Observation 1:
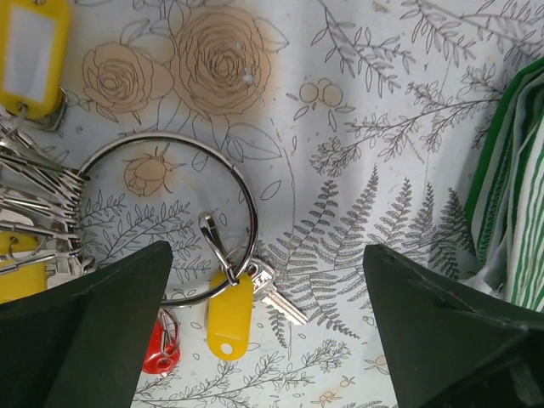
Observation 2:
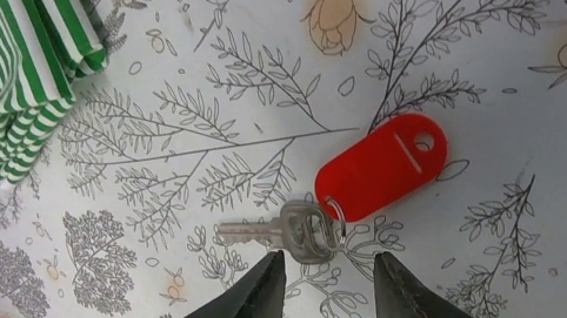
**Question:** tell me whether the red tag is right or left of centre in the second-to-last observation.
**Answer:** left

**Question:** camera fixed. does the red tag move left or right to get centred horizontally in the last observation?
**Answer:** left

